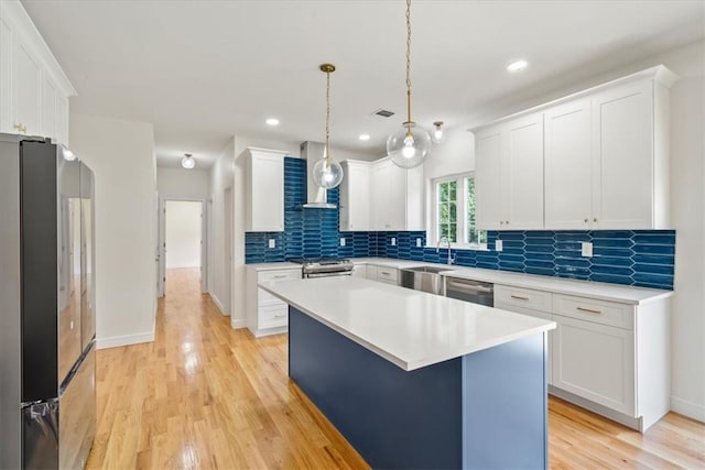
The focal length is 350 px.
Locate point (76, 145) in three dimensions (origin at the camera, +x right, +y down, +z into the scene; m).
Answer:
(-3.05, -0.99, 3.82)

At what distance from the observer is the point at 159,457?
2074 mm

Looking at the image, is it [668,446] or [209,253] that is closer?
[668,446]

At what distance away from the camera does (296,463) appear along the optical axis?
2.01 meters

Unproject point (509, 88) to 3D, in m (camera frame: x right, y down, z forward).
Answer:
(1.44, -1.34, 3.17)

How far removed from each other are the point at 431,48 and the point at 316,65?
0.88 meters

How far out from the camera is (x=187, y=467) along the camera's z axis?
199 cm

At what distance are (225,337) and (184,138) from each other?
2808mm

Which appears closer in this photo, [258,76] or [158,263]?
[258,76]

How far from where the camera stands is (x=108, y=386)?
9.80 ft

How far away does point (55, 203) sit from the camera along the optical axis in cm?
147

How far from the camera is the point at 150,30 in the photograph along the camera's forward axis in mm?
2230

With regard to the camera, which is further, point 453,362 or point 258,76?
point 258,76

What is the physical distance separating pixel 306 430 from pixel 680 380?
2.66 metres

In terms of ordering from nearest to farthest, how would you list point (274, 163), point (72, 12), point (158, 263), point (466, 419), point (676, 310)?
point (466, 419)
point (72, 12)
point (676, 310)
point (274, 163)
point (158, 263)

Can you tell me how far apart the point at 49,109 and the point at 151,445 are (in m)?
2.54

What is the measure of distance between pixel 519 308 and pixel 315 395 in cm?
182

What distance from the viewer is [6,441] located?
1382 millimetres

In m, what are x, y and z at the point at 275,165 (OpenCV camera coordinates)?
(-1.03, -0.93, 4.65)

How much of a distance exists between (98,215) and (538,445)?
15.0 feet

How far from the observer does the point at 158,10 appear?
2.03 m

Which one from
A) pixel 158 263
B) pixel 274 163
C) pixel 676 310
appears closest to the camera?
pixel 676 310

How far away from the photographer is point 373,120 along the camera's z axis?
409cm
